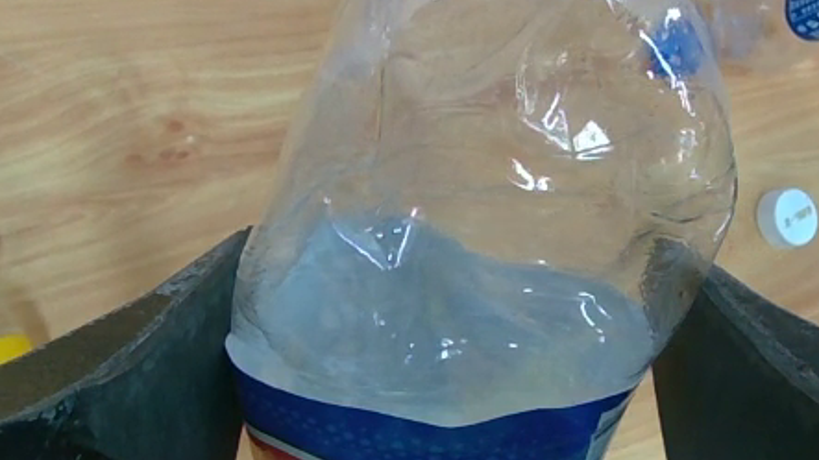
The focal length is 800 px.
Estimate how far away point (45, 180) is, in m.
0.282
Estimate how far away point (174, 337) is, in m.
0.096
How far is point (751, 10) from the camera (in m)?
0.387
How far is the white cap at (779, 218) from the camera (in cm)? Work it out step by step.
True size ≈ 3.2 cm
Edge pixels: (758, 218), (818, 218)
Apparent size = 818 - 758 = 60 px
Distance from the camera = focal length · true size / apparent size = 800 · 3.2 / 60 = 42.7 cm
